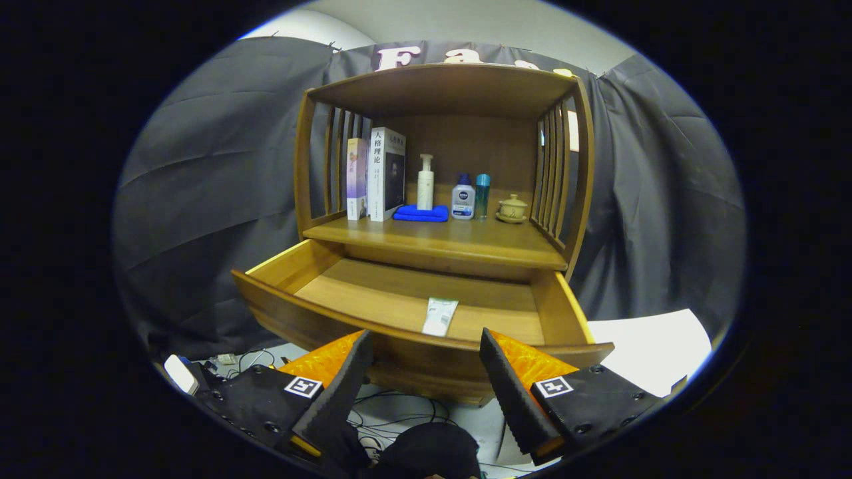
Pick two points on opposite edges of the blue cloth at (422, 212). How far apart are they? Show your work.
Physical size ≈ 13.3 cm
Endpoints: (395, 212), (448, 213)
Size in the image = sqrt((448 - 395)^2 + (213 - 212)^2) = 53 px
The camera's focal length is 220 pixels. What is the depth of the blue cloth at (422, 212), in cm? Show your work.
Distance = focal length * physical size / size in the image = 220 * 13.3 / 53 = 55.2 cm
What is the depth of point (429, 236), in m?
0.42
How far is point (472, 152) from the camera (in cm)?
59.9
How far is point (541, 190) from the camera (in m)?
0.51
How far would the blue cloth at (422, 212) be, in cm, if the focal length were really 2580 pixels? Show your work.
Distance = focal length * physical size / size in the image = 2580 * 13.3 / 53 = 647.4 cm
